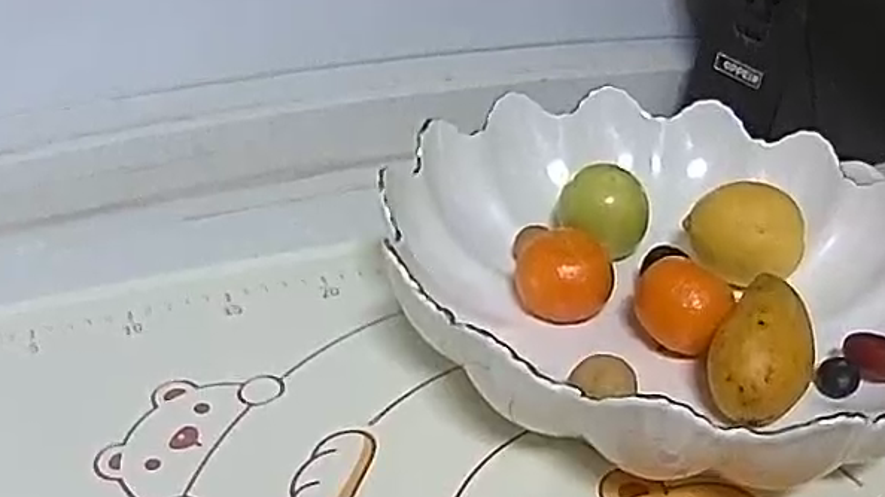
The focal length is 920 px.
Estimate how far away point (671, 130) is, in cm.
48.8
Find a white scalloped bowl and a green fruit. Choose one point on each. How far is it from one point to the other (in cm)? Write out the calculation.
White scalloped bowl: pixel (858, 229), depth ≈ 42.7 cm
Green fruit: pixel (604, 206), depth ≈ 44.3 cm
Gap in the image plane ≈ 14.4 cm
Depth gap = 44.3 - 42.7 = 1.6 cm
Distance = sqrt(gap in the image plane^2 + depth gap^2) = sqrt(14.4^2 + 1.6^2) = 14.5 cm
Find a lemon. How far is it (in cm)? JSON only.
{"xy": [745, 229], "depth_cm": 41.2}
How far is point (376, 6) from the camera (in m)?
0.532
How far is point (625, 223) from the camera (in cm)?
44.5
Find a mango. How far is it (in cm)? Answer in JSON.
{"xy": [757, 351], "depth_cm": 33.9}
